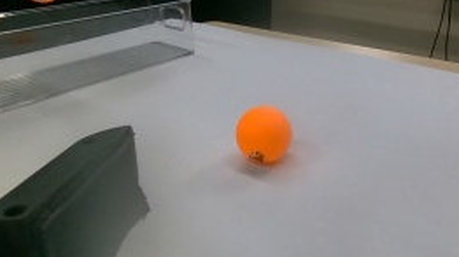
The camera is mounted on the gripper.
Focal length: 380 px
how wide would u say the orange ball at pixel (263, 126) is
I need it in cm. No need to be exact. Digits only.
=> 4
